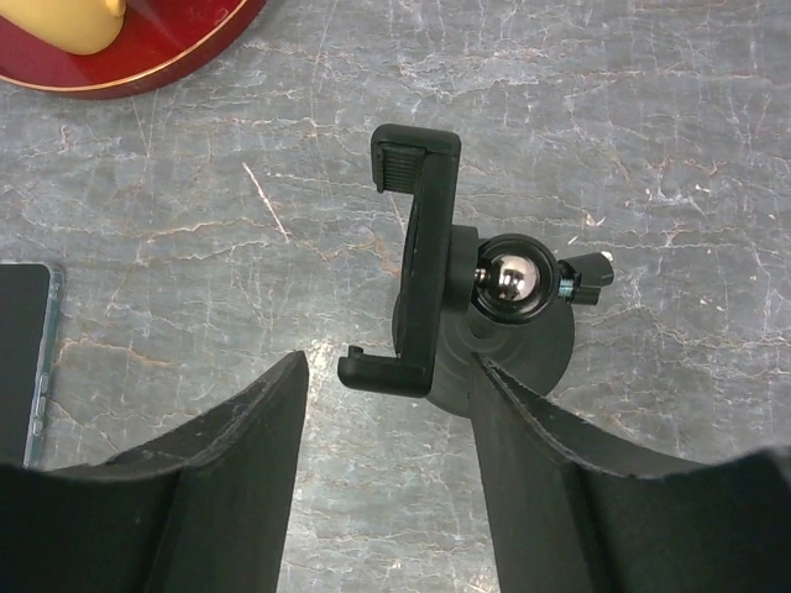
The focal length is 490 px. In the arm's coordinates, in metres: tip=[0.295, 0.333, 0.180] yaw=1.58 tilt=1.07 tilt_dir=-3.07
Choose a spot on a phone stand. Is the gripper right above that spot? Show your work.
Phone stand: at (496, 297)
Going straight down, the gripper lands at: (387, 364)
Error right in the picture ≈ 0.032 m
Error up in the picture ≈ 0.019 m
Picture right, in the arm's axes = (cos(yaw), sin(yaw)) = (cos(1.58), sin(1.58)) = (-0.009, 1.000)
Picture up, in the arm's axes = (-sin(yaw), cos(yaw)) = (-1.000, -0.009)
Move = error right × picture right + error up × picture up = 0.032 × (-0.009, 1.000) + 0.019 × (-1.000, -0.009) = (-0.019, 0.032) m
Target = tip + move = (0.295, 0.333) + (-0.019, 0.032) = (0.276, 0.365) m
Distance to move = √((-0.019)² + 0.032²) = 0.037 m
Lined up (within 0.02 m)? 0.037 ≥ 0.02, so no
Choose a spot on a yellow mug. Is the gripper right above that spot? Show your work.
Yellow mug: at (80, 27)
Going straight down, the gripper lands at: (387, 364)
Error right in the picture ≈ -0.234 m
Error up in the picture ≈ 0.247 m
Picture right, in the arm's axes = (cos(yaw), sin(yaw)) = (cos(1.58), sin(1.58)) = (-0.009, 1.000)
Picture up, in the arm's axes = (-sin(yaw), cos(yaw)) = (-1.000, -0.009)
Move = error right × picture right + error up × picture up = -0.234 × (-0.009, 1.000) + 0.247 × (-1.000, -0.009) = (-0.245, -0.236) m
Target = tip + move = (0.295, 0.333) + (-0.245, -0.236) = (0.050, 0.097) m
Distance to move = √((-0.245)² + (-0.236)²) = 0.340 m
Lined up (within 0.02 m)? 0.340 ≥ 0.02, so no
